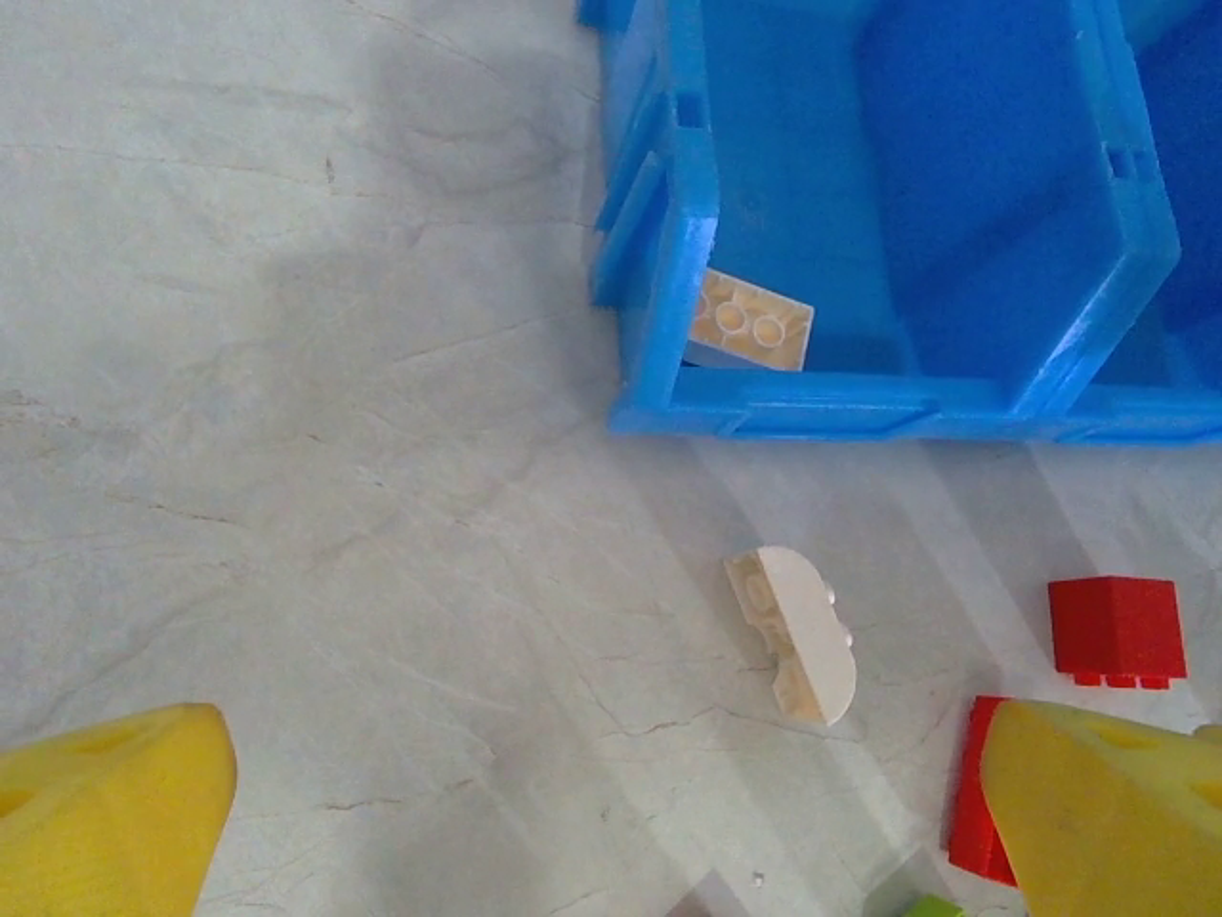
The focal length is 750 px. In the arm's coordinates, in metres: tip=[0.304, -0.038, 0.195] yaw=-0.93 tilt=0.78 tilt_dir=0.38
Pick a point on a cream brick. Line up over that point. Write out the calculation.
Cream brick: at (749, 321)
Spot straight below the gripper: (478, 708)
Gap right in the picture ≈ 0.095 m
Gap up in the picture ≈ 0.140 m
Picture right, in the arm's axes = (cos(yaw), sin(yaw)) = (cos(-0.93), sin(-0.93)) = (0.598, -0.802)
Picture up, in the arm's axes = (-sin(yaw), cos(yaw)) = (0.802, 0.598)
Move = gap right * picture right + gap up * picture up = 0.095 * (0.598, -0.802) + 0.140 * (0.802, 0.598) = (0.169, 0.008) m
Target = tip + move = (0.304, -0.038) + (0.169, 0.008) = (0.473, -0.030) m
Distance to move = sqrt(0.169^2 + 0.008^2) = 0.169 m
Already lined up (within 0.02 m)? 0.169 >= 0.02, so no
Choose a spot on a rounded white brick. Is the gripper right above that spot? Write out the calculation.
Rounded white brick: at (795, 633)
Spot straight below the gripper: (478, 708)
Gap right in the picture ≈ 0.103 m
Gap up in the picture ≈ 0.023 m
Picture right, in the arm's axes = (cos(yaw), sin(yaw)) = (cos(-0.93), sin(-0.93)) = (0.598, -0.802)
Picture up, in the arm's axes = (-sin(yaw), cos(yaw)) = (0.802, 0.598)
Move = gap right * picture right + gap up * picture up = 0.103 * (0.598, -0.802) + 0.023 * (0.802, 0.598) = (0.080, -0.069) m
Target = tip + move = (0.304, -0.038) + (0.080, -0.069) = (0.384, -0.107) m
Distance to move = sqrt(0.080^2 + (-0.069)^2) = 0.106 m
Lined up (within 0.02 m)? 0.106 >= 0.02, so no
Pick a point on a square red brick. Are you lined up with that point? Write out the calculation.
Square red brick: at (1117, 627)
Spot straight below the gripper: (478, 708)
Gap right in the picture ≈ 0.242 m
Gap up in the picture ≈ 0.025 m
Picture right, in the arm's axes = (cos(yaw), sin(yaw)) = (cos(-0.93), sin(-0.93)) = (0.598, -0.802)
Picture up, in the arm's axes = (-sin(yaw), cos(yaw)) = (0.802, 0.598)
Move = gap right * picture right + gap up * picture up = 0.242 * (0.598, -0.802) + 0.025 * (0.802, 0.598) = (0.165, -0.179) m
Target = tip + move = (0.304, -0.038) + (0.165, -0.179) = (0.469, -0.217) m
Distance to move = sqrt(0.165^2 + (-0.179)^2) = 0.243 m
Lined up (within 0.02 m)? 0.243 >= 0.02, so no
